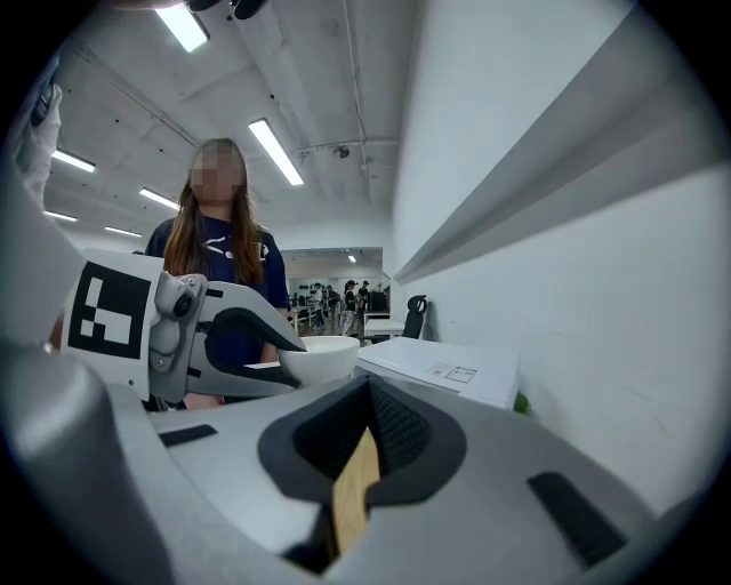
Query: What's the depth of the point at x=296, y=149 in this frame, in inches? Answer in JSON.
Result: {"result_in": 75.9}
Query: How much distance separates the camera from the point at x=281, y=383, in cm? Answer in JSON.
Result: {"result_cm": 14.1}
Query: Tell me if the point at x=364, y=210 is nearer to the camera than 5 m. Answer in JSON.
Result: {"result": true}
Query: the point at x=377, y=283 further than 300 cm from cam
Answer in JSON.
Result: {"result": true}
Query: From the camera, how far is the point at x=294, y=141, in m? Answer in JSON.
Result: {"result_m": 1.796}
